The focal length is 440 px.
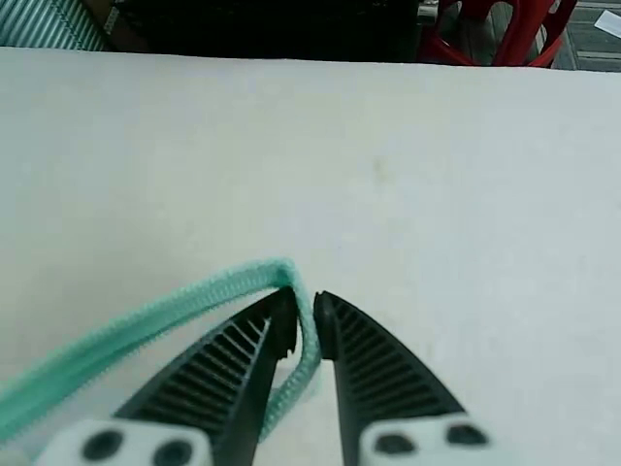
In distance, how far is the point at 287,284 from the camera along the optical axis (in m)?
0.146

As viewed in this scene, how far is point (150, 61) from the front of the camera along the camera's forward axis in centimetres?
39.4

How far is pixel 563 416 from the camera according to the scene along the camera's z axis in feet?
0.932

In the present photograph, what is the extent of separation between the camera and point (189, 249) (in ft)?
1.087

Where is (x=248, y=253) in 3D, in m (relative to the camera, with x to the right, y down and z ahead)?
(-0.054, 0.015, 0.328)

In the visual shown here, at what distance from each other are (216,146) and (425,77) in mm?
188

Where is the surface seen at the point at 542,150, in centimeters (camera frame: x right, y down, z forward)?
(17.8, -6.6, 35.2)

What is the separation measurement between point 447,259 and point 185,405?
0.265m

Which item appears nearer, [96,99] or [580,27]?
[96,99]

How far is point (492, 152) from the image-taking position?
0.353m

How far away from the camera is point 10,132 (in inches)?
14.74

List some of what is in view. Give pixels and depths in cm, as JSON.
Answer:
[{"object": "red plastic seat", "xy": [524, 33], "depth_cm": 97.7}]

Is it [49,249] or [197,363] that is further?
[49,249]

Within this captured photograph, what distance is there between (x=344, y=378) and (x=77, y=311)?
0.282m

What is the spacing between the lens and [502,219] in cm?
33.3

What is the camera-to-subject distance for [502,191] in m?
0.341

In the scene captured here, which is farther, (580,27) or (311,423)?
(580,27)

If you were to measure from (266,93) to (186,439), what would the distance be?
1.126 ft
